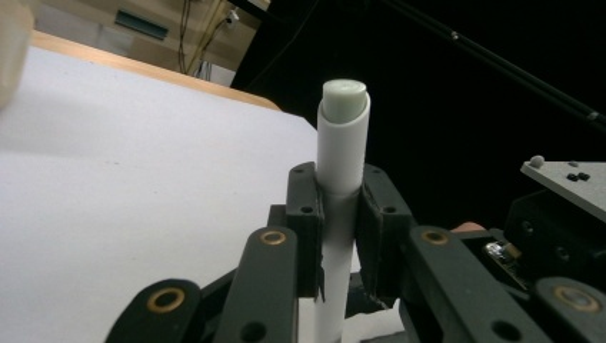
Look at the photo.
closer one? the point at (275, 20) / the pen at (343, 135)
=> the pen at (343, 135)
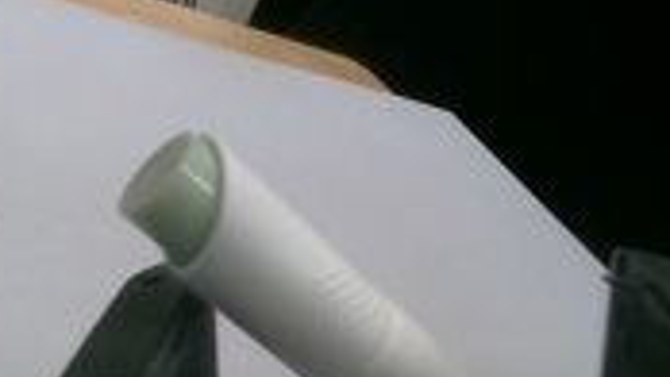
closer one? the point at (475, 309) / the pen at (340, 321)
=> the pen at (340, 321)
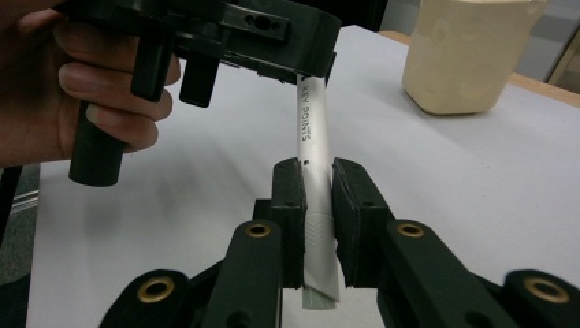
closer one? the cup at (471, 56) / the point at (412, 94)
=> the cup at (471, 56)
